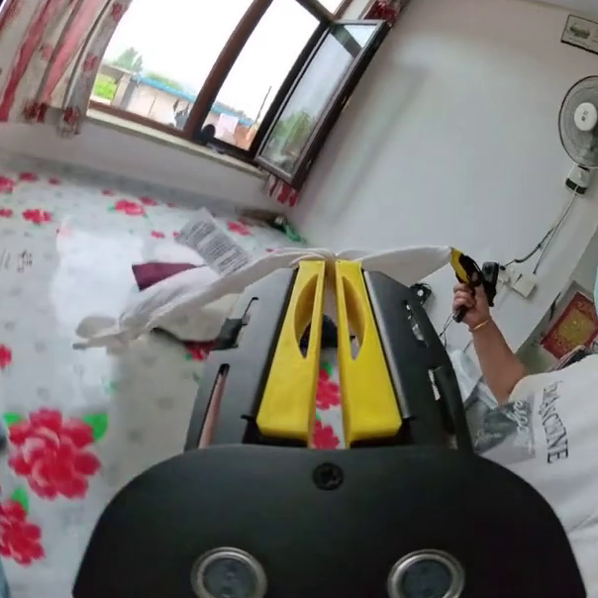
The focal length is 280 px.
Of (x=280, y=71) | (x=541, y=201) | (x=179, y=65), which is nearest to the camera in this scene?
(x=541, y=201)

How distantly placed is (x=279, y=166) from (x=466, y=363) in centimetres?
228.7

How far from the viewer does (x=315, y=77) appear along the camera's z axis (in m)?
2.112

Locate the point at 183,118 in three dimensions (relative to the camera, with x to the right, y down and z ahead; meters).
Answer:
(-1.060, -1.513, 1.994)

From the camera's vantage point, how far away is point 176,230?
1706 mm

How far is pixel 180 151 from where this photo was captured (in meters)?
1.923

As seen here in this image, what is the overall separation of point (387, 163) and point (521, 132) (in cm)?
109.0

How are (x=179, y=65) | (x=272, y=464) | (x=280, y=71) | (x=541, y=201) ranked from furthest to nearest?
(x=280, y=71) > (x=179, y=65) > (x=541, y=201) > (x=272, y=464)

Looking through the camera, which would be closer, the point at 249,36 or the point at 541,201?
the point at 541,201

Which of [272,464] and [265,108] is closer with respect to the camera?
[272,464]

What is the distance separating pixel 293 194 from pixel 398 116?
4.024 ft

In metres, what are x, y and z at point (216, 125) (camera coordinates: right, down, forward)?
(-0.818, -1.567, 2.209)

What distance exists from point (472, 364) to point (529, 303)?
22.38 inches

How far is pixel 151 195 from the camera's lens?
1.923m

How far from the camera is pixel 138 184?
1.876 m

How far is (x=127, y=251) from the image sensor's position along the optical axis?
4.097ft

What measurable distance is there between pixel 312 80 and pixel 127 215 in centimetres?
206.2

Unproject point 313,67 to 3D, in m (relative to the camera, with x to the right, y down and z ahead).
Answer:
(0.071, -2.228, 2.106)

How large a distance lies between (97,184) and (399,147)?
2334 millimetres

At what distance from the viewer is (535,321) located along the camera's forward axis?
139.8cm

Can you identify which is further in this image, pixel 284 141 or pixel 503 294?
pixel 284 141

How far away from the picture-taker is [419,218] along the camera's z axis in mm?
1900

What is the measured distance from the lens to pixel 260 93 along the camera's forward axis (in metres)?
2.186
